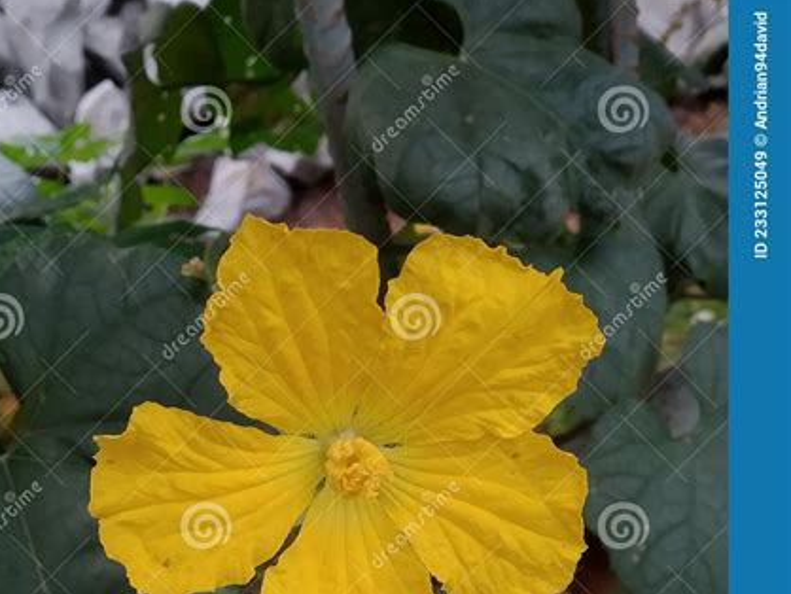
Depth reading at the flower petal at (475, 345)?
(a) 33.7 cm
(b) 49.5 cm
a
What is the direct line distance between the flower petal at (475, 345) and the yellow flower at (360, 453)?
(a) 2.6 cm
(b) 4.0 cm
a
Say the depth of the point at (436, 401).
(a) 72.3 cm
(b) 151.6 cm
(c) 16.4 cm
(d) 34.5 cm
d
From where this photo was taken, how far away is the yellow flower at (360, 453)?
(a) 79.4 cm
(b) 52.5 cm
(c) 34.7 cm
c
Kindly provide the distance between the green leaf at (668, 489) and the point at (527, 532).
(a) 25.3 cm
(b) 15.1 cm
(c) 9.0 cm
(d) 5.4 cm
d
Guess how far the green leaf at (668, 489) is from the lens.
(a) 22.5 cm
(b) 13.0 cm
(c) 38.7 cm
c
Depth to the point at (55, 309), please.
(a) 34.7 cm
(b) 16.4 cm
a
How far is the point at (527, 532) from where the picture was taken?
(a) 34.2 cm
(b) 61.0 cm
a
